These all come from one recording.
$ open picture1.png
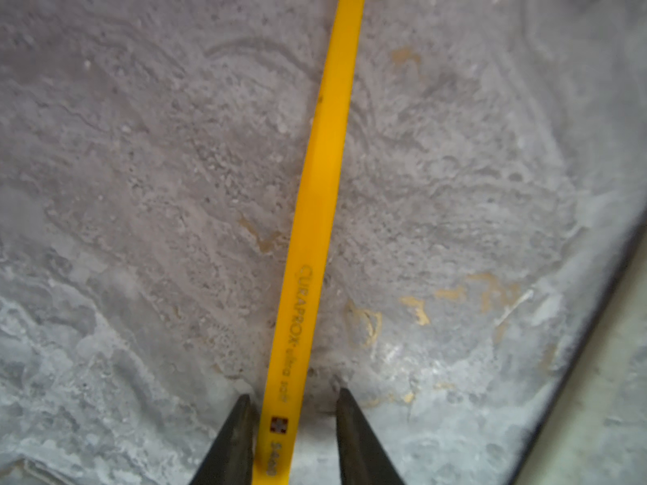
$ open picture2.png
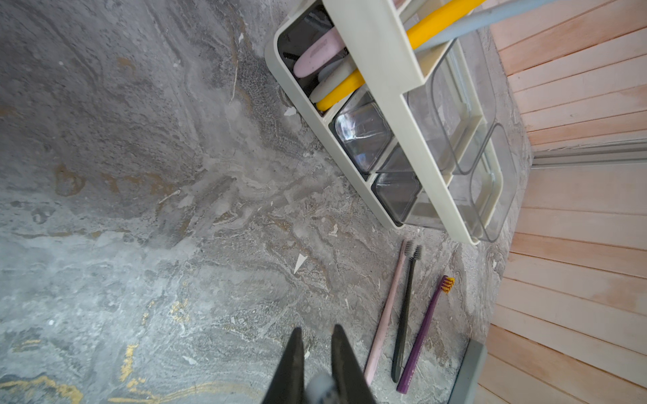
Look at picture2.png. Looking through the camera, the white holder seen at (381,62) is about 12 cm away.
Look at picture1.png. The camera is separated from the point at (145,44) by 7 cm.
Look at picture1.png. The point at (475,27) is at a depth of 8 cm.
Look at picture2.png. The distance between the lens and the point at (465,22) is 12 cm.
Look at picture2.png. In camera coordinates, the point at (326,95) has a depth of 18 cm.
